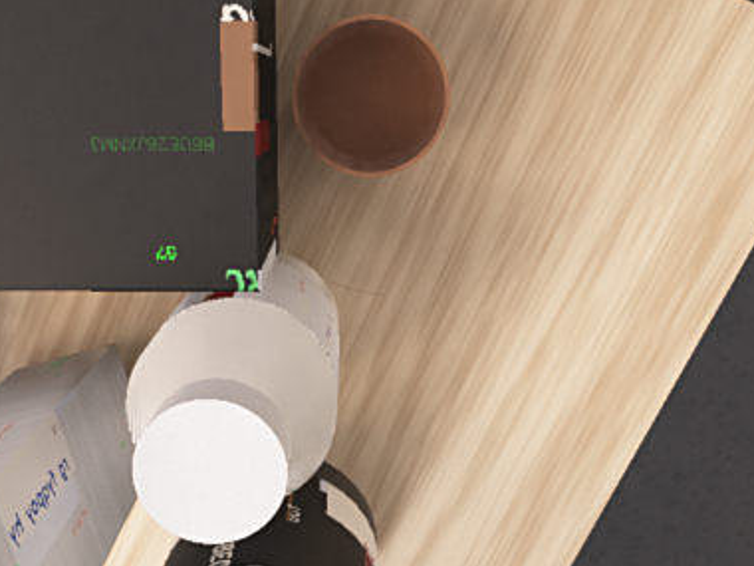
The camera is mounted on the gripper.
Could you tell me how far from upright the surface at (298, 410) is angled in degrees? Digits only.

27

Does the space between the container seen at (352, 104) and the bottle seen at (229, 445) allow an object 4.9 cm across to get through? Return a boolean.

false

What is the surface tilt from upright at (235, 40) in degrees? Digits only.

90

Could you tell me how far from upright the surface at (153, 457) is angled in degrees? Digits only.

90

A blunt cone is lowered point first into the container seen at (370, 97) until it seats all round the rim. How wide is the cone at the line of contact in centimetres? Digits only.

3.9

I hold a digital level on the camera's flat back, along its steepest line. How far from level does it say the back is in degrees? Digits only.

12

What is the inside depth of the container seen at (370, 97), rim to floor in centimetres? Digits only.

2.7

